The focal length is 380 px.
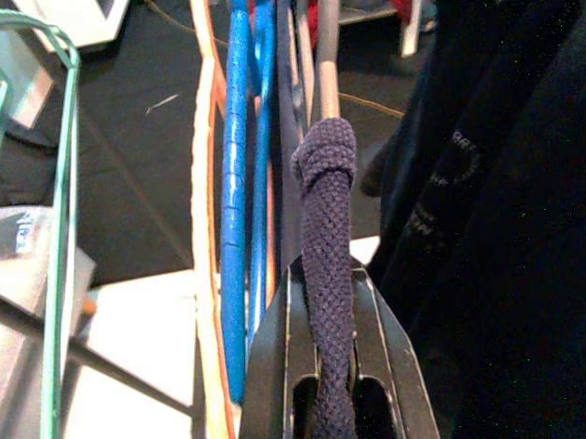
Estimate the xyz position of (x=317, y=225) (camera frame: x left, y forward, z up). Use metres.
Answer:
(-0.005, 0.075, -0.001)

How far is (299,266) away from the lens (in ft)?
0.281

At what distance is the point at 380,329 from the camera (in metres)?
0.073

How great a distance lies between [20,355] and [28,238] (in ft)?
0.833

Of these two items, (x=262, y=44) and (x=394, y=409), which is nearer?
(x=394, y=409)

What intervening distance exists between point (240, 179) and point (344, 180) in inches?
2.85

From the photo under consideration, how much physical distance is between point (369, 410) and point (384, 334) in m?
0.014

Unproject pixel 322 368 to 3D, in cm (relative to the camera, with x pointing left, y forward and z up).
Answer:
(-0.5, 6.7, -2.6)

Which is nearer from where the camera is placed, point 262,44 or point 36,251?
point 262,44

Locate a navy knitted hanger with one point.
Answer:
(325, 227)

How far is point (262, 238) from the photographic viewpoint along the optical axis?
5.68 inches

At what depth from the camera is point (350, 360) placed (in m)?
0.068

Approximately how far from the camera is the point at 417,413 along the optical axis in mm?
62

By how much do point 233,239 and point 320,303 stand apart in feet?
0.206

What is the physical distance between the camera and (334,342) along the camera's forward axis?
68 mm

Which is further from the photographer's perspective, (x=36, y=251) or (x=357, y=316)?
(x=36, y=251)

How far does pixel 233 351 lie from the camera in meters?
0.107

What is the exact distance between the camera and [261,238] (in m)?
0.144
